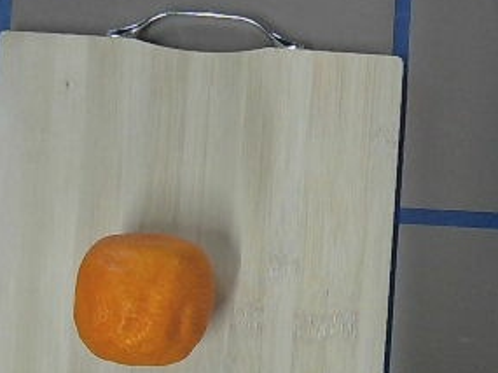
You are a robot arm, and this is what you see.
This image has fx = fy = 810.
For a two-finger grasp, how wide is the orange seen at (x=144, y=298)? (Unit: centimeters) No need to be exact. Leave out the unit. 7
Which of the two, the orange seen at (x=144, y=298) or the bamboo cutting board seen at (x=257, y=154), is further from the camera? bamboo cutting board
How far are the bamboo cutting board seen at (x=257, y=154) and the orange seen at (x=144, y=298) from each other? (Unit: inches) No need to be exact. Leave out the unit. 5
